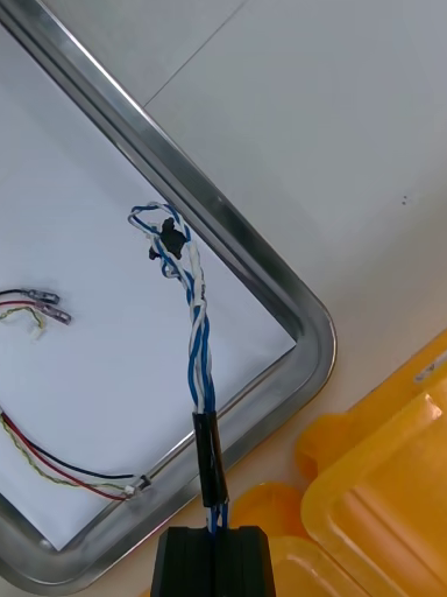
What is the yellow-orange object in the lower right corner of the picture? A plastic bin
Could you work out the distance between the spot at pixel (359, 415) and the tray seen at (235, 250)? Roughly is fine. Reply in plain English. The real-world distance between the spot at pixel (359, 415) and the tray seen at (235, 250) is approximately 12 centimeters.
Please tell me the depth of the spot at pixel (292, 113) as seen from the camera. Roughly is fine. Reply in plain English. The spot at pixel (292, 113) sits 26 centimeters from the camera.
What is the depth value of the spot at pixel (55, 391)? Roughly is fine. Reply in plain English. The spot at pixel (55, 391) appears at a camera distance of 28 centimeters.
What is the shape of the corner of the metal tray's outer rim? The corner of the outer rim is rounded.
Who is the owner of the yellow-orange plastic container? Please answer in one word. Unknown
